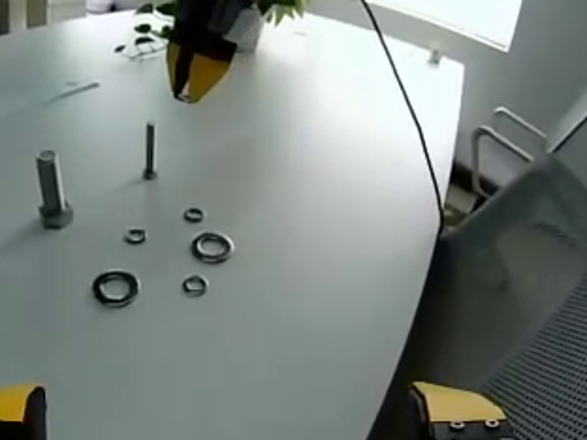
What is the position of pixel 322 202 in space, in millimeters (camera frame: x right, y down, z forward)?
(32, -19, 427)

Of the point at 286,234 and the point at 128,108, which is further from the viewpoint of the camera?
the point at 128,108

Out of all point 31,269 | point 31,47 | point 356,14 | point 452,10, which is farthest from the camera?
point 356,14

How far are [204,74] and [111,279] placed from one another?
6.96 inches

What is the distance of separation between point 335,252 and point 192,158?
0.199 metres

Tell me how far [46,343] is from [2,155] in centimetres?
28.2

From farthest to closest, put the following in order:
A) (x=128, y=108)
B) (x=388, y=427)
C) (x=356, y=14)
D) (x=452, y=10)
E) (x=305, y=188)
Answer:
(x=356, y=14) → (x=452, y=10) → (x=128, y=108) → (x=305, y=188) → (x=388, y=427)

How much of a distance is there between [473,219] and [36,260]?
41.6 cm

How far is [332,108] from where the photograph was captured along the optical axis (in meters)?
0.695

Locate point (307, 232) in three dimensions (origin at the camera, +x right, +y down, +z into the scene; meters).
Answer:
(0.014, 0.011, 0.376)

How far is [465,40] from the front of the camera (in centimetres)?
198.6

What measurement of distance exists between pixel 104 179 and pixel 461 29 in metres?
2.286

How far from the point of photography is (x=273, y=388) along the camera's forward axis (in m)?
0.237

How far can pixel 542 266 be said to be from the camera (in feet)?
0.916

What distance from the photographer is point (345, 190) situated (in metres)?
0.458

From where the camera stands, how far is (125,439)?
182 mm

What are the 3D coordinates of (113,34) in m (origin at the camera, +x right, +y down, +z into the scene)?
(-0.466, -0.510, 0.914)

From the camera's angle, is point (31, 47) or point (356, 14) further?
point (356, 14)

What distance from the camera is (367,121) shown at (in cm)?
68.2

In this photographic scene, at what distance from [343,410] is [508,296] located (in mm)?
166

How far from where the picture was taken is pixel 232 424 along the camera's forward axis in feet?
0.687

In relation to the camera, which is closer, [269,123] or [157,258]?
[157,258]

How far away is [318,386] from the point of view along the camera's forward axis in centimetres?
24.5
